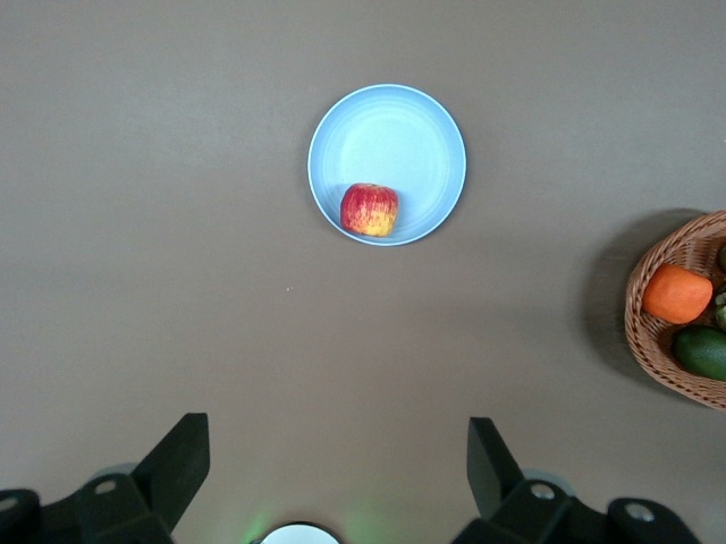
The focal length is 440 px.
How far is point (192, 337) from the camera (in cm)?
63.9
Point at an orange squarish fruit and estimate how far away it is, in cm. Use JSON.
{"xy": [678, 294], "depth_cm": 52.5}
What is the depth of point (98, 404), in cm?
66.8
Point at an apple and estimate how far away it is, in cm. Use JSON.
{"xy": [369, 206], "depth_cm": 52.3}
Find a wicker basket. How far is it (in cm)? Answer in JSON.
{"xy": [692, 246], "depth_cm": 57.7}
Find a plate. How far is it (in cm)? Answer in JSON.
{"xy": [387, 135], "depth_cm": 56.2}
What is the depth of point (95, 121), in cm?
57.6
